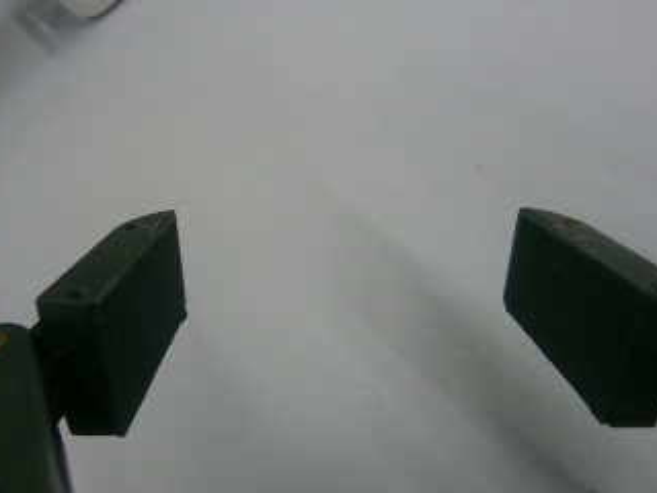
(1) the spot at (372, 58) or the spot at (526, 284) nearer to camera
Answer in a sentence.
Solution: Between the spot at (372, 58) and the spot at (526, 284), the one that comes first in depth is the spot at (526, 284).
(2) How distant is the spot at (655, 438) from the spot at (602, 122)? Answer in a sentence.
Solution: From the spot at (602, 122) to the spot at (655, 438) it is 0.101 m.
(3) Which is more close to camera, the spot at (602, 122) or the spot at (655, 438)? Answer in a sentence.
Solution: The spot at (602, 122) and the spot at (655, 438) differ in depth, and the closer of them is the spot at (655, 438).
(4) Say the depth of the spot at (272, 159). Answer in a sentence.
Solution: The distance between the lens and the spot at (272, 159) is 0.198 m.
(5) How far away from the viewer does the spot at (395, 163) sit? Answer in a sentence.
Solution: From the viewpoint of this photo, the spot at (395, 163) is 0.177 m away.
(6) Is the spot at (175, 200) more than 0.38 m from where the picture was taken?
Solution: no
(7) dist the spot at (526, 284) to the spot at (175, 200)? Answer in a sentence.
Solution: Measured point to point, the spot at (526, 284) and the spot at (175, 200) are 0.159 m apart.
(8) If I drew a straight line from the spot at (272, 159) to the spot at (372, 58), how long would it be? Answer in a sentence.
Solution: distance from the spot at (272, 159) to the spot at (372, 58) is roughly 0.068 m
